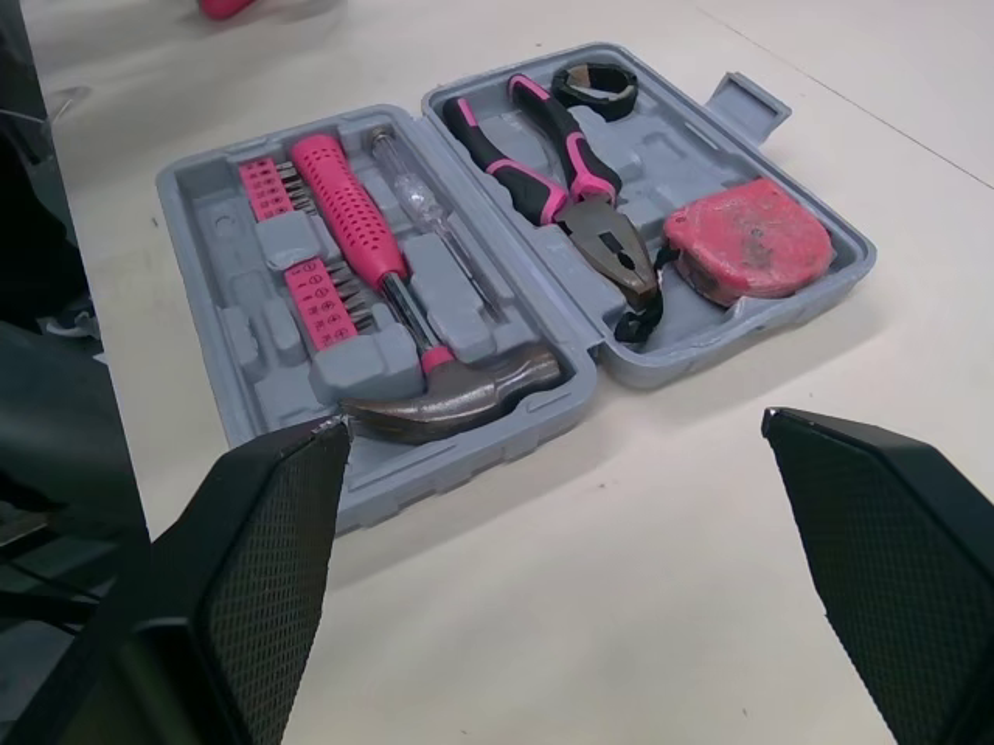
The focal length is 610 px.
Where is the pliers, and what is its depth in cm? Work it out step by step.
Location: (606, 236)
Endpoints: (538, 226), (609, 168)
Size in the image = √((609 - 538)² + (226 - 168)²) = 92 px
Physical size ≈ 4.2 cm
Distance = focal length · physical size / size in the image = 610 · 4.2 / 92 = 27.8 cm
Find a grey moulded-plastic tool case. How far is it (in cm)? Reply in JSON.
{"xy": [677, 151], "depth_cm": 29.6}
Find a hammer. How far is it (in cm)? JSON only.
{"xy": [463, 396], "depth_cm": 20.8}
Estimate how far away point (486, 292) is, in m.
0.244
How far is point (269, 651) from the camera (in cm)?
6.8
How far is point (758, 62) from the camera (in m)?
0.372
